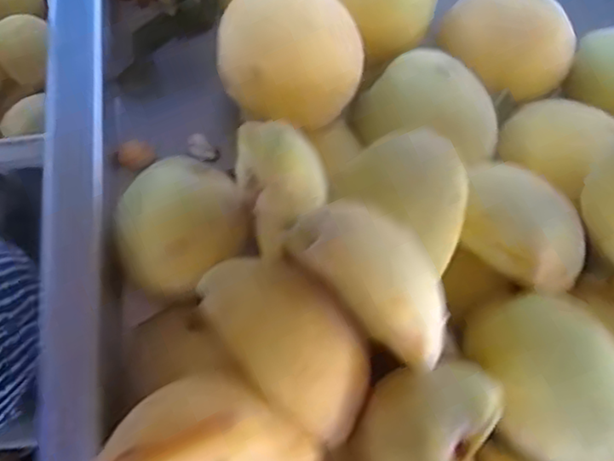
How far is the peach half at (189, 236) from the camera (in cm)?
28.0
